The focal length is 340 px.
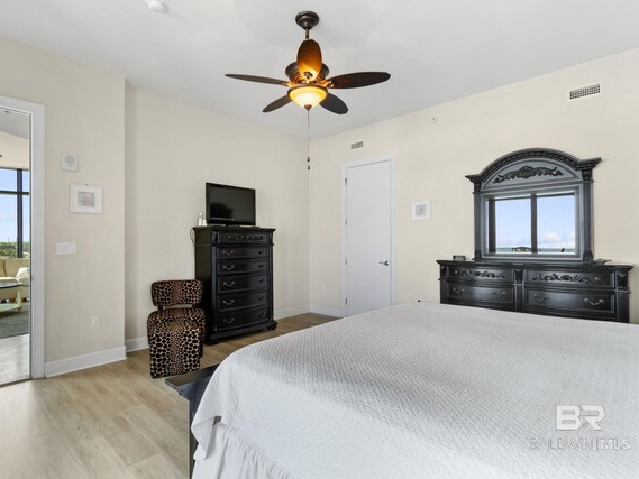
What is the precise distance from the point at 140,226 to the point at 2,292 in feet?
4.41

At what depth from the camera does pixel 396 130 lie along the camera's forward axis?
15.7ft

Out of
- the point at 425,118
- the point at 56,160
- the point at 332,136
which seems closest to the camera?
the point at 56,160

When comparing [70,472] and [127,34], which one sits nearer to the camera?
[70,472]

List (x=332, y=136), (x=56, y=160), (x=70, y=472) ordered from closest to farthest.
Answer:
(x=70, y=472)
(x=56, y=160)
(x=332, y=136)

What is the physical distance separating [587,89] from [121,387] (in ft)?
16.6

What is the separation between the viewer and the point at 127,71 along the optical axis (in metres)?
3.40

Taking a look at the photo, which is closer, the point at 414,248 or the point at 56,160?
the point at 56,160

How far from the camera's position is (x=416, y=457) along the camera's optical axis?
858mm

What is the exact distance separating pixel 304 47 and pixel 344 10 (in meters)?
0.53

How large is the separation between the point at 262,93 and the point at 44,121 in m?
2.14

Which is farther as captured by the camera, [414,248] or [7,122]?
[414,248]

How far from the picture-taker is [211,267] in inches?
157

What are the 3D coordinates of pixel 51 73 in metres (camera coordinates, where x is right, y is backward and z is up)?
(-2.46, -3.05, 1.52)

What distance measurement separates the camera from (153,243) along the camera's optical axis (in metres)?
3.96

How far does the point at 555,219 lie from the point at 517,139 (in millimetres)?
948

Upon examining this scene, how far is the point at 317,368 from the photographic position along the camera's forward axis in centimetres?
128

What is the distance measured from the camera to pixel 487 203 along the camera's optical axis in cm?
397

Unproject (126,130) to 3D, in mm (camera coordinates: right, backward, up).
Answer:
(-2147, -3728, 1208)

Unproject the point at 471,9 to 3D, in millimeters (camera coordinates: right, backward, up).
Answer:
(1125, -2591, 1716)

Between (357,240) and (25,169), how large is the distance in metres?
3.95

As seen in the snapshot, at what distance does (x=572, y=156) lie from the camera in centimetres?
344

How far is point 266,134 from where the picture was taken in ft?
17.2
